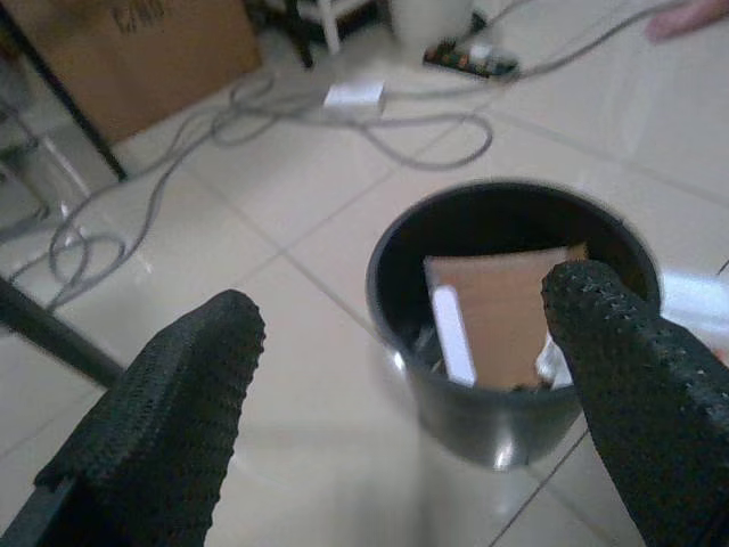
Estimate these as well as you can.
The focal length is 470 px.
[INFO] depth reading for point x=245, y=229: 91.5 cm.
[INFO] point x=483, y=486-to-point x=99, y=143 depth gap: 45.0 cm.
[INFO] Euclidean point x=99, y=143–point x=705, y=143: 122.8 cm.
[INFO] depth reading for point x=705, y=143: 85.9 cm.
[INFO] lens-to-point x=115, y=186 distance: 108.1 cm.
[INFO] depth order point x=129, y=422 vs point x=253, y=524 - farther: Point x=253, y=524.
